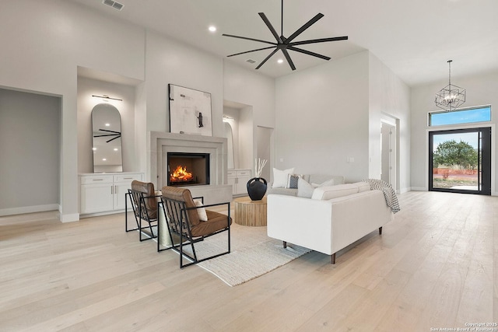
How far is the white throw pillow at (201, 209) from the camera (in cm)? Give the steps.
Endpoints: (197, 199), (204, 221)
Real size ~ 26.4 cm
Size in the image = sqrt((204 - 197)**2 + (221 - 199)**2) = 23 px
Focal length ~ 250 px
Depth = focal length * real size / size in the image = 250 * 26.4 / 23 = 287.0 cm
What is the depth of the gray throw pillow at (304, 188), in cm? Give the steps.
Endpoints: (300, 176), (300, 197)
Real size ~ 25.9 cm
Size in the image = 197 - 176 = 21 px
Depth = focal length * real size / size in the image = 250 * 25.9 / 21 = 308.3 cm
